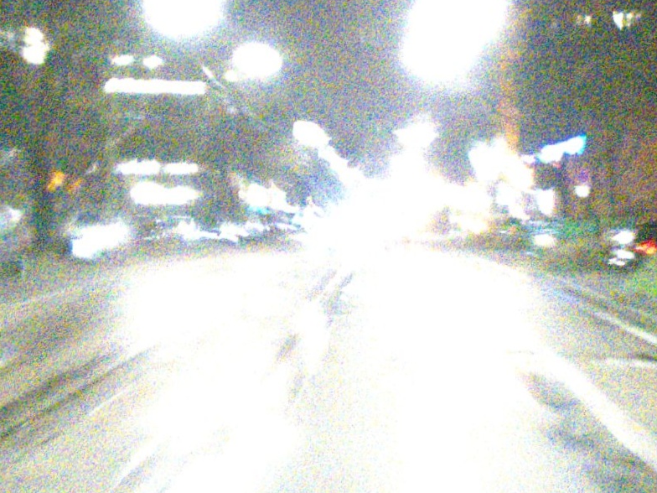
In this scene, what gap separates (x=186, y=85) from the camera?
55839 mm

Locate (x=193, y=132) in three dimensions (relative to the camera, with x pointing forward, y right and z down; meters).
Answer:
(64.61, -6.35, -5.18)

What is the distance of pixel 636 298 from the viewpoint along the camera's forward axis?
77.3ft

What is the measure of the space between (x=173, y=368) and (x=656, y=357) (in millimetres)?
5201

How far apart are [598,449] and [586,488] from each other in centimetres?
126

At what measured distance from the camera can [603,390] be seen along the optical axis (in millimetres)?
11882

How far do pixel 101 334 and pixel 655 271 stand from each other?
11149 millimetres

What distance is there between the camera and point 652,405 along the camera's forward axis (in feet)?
35.7

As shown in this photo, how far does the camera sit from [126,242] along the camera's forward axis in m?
40.0

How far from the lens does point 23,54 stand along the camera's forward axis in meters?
32.6

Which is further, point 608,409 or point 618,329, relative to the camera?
point 618,329

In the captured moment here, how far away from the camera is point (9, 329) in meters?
17.9

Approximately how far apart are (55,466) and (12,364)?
5977 millimetres

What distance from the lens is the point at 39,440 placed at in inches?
360

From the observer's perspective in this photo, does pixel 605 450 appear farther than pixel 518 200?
No

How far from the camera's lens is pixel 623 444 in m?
9.17

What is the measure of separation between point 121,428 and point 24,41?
25.3 meters

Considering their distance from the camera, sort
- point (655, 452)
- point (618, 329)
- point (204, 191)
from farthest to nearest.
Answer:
point (204, 191)
point (618, 329)
point (655, 452)

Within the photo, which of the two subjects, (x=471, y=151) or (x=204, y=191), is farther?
(x=471, y=151)

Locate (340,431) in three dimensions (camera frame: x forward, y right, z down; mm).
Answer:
(9626, 91, 1246)

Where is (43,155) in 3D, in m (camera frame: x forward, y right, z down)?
(35.87, -7.40, -2.26)

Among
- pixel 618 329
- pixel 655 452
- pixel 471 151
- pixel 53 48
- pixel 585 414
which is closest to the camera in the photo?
pixel 655 452

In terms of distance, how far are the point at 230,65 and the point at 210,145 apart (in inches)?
169
